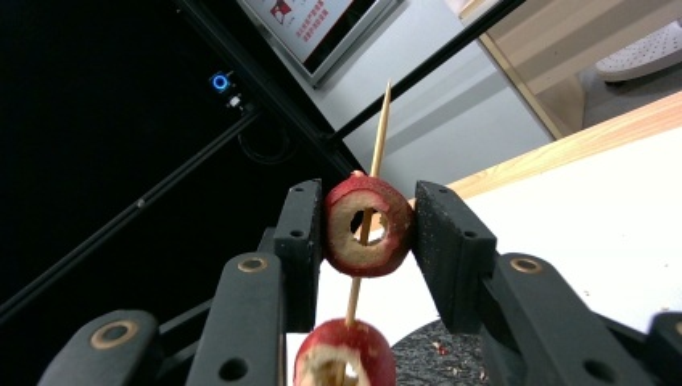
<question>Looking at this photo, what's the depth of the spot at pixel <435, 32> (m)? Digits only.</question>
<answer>1.39</answer>
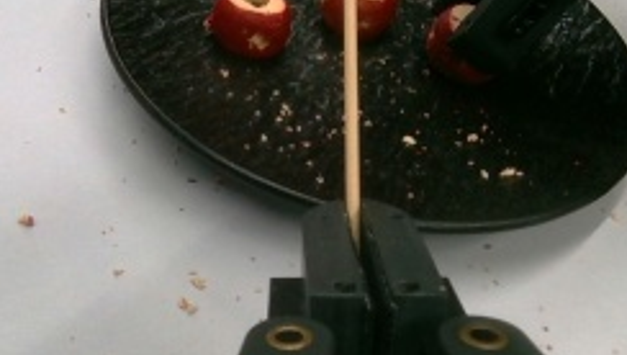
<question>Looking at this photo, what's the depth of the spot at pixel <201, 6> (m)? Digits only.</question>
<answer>0.22</answer>
